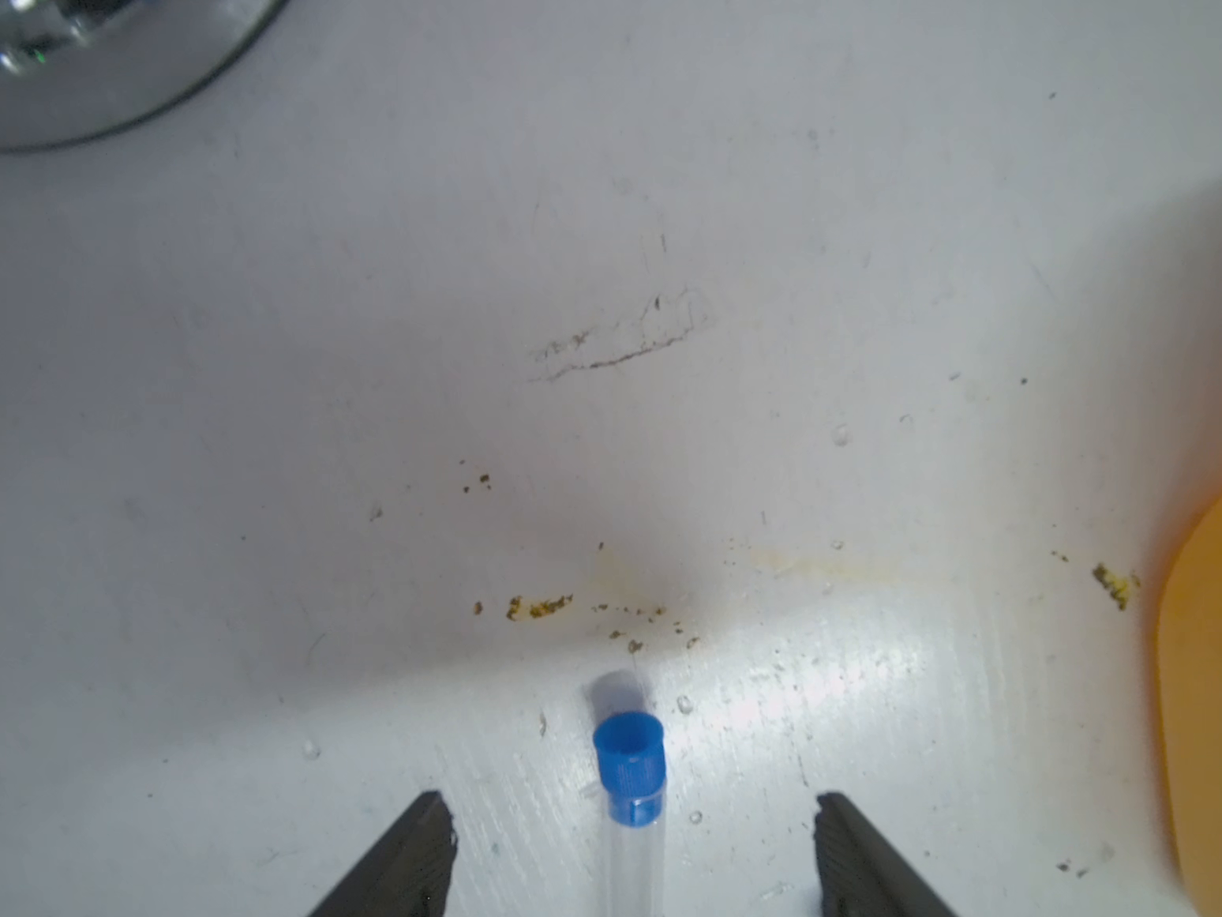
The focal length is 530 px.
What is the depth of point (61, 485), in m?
0.111
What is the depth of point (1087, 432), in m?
0.127
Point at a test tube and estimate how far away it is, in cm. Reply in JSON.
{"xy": [627, 738], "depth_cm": 12.3}
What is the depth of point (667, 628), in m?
0.127
